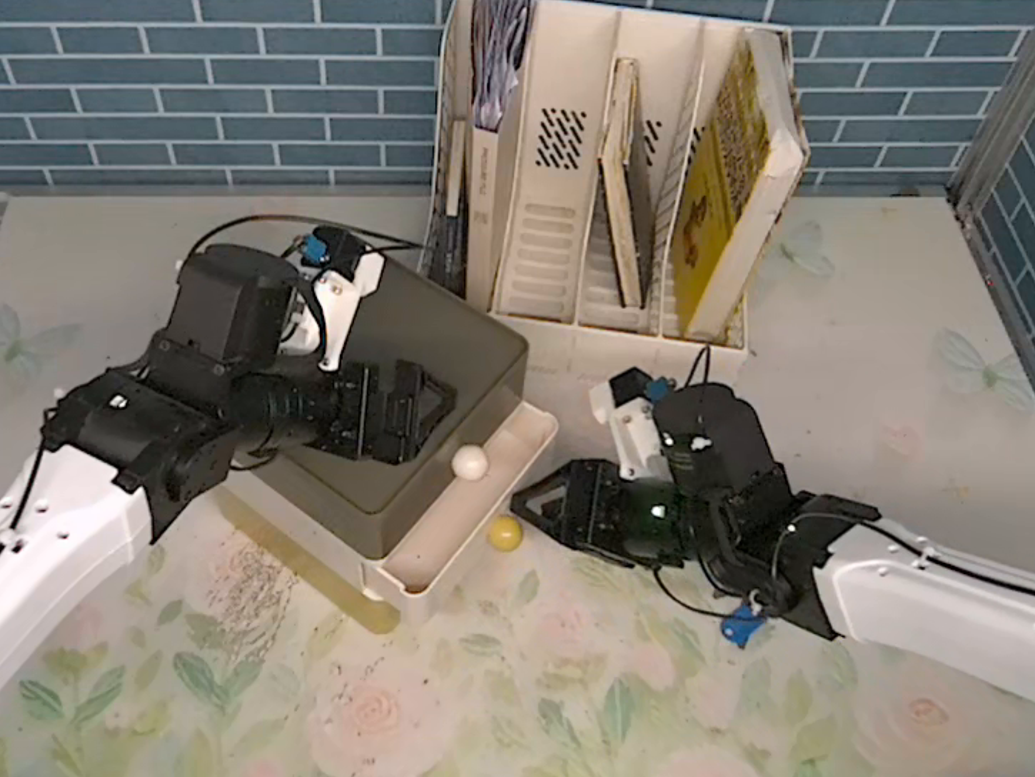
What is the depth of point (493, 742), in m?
0.848
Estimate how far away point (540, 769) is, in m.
0.834
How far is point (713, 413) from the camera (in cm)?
68.8
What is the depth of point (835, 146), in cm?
122.4
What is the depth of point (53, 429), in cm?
54.3
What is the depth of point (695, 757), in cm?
84.2
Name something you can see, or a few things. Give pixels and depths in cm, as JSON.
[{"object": "white file organizer rack", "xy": [600, 176], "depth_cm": 99.7}, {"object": "yellow cover book", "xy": [751, 164], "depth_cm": 92.1}, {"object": "blue spine book", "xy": [466, 239], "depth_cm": 94.6}]
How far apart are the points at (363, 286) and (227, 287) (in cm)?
14.4
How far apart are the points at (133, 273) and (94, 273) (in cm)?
4.2
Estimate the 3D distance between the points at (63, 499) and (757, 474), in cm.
43.1
